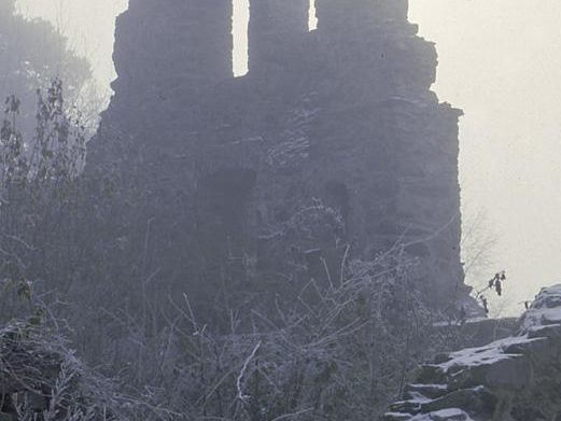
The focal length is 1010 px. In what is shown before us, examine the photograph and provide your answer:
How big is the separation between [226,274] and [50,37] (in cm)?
2151

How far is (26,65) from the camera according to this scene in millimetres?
30728

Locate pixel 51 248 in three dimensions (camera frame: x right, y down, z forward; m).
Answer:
(-2.13, 0.35, 9.61)

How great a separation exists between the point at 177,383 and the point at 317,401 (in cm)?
107

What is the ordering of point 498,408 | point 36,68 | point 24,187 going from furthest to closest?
point 36,68 → point 24,187 → point 498,408

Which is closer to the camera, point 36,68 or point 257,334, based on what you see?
point 257,334

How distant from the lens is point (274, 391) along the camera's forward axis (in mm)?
7490

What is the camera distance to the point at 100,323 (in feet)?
30.5

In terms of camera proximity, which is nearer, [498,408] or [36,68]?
[498,408]

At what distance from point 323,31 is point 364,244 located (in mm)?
3039

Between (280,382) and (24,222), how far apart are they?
3.23m

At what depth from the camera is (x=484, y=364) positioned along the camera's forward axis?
589 cm

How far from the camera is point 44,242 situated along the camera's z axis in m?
9.56

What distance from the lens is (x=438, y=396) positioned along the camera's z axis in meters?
5.91

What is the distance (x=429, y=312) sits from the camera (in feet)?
29.7

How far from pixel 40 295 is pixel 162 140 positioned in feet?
20.6

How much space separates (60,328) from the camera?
8.22m

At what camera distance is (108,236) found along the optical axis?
10590 mm

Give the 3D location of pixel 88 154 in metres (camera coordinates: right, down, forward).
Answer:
(-2.31, -0.68, 12.44)

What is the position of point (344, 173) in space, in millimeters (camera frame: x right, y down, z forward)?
(782, -448, 12342)

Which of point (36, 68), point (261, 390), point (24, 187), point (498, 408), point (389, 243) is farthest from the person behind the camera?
point (36, 68)

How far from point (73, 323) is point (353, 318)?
2365 millimetres

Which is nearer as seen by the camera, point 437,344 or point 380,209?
point 437,344
